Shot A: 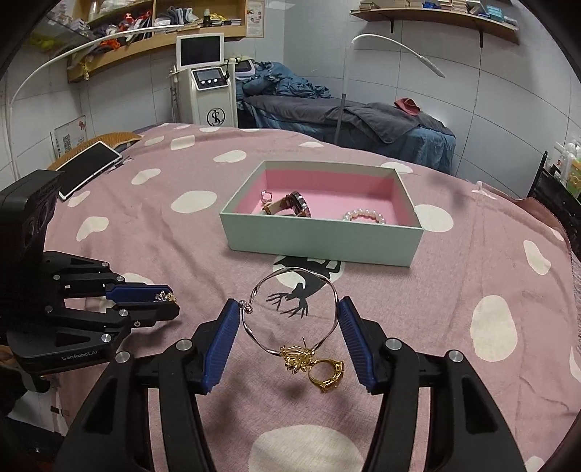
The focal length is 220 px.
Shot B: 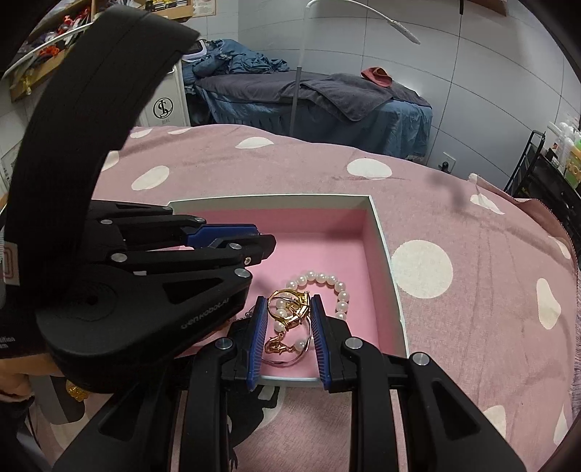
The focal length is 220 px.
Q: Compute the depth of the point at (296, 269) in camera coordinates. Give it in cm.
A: 19.9
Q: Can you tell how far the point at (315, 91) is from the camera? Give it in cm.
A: 62.9
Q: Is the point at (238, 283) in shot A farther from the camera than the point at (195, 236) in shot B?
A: Yes
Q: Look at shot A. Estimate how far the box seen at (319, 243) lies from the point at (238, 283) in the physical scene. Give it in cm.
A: 8.5
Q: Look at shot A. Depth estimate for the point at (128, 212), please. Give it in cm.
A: 28.8
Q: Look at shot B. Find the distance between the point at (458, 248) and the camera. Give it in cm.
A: 19.3
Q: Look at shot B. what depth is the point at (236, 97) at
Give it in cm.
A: 101.6
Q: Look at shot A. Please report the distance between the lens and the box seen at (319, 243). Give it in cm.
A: 21.1
